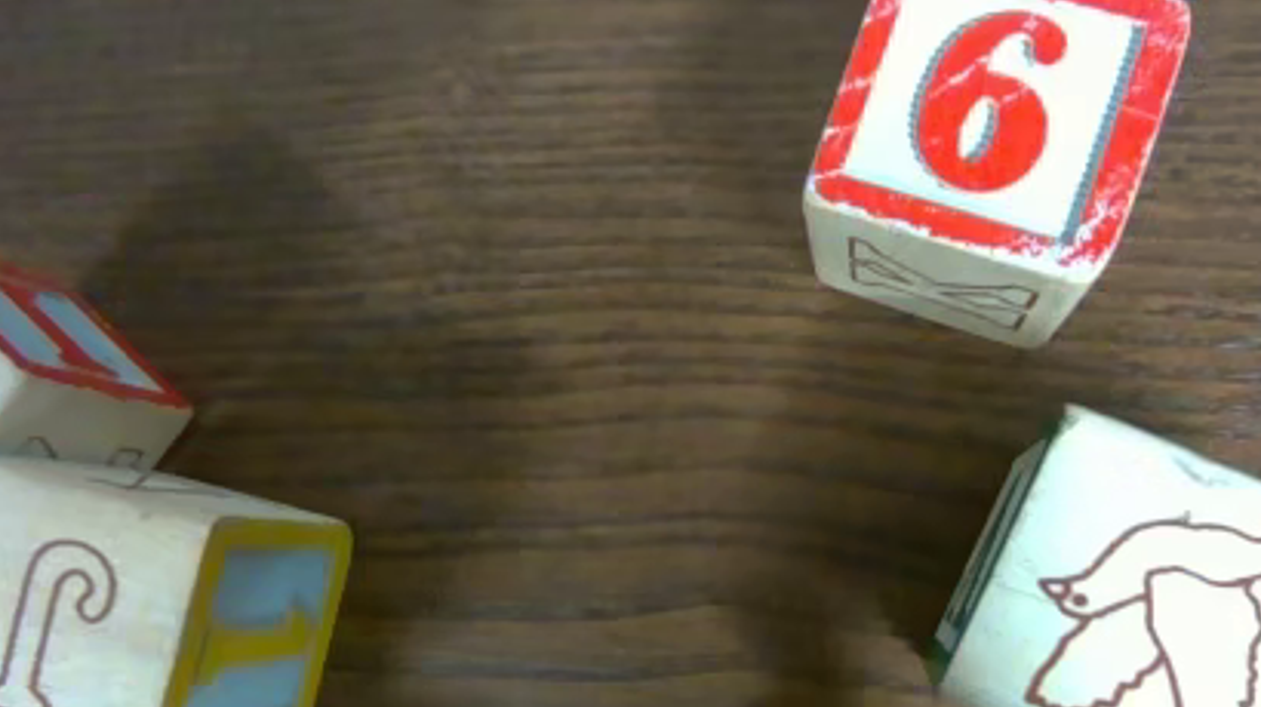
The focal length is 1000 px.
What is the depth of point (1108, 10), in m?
0.09
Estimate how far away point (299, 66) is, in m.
0.14
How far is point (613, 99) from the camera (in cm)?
13.6
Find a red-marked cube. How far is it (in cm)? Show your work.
Position in the image: (985, 146)
Edges: (842, 87), (1137, 185)
Size in pixels = √((1137 - 842)² + (185 - 87)²) = 311 px
Real size ≈ 2.9 cm
Distance = focal length · real size / size in pixels = 1000 · 2.9 / 311 = 9.3 cm
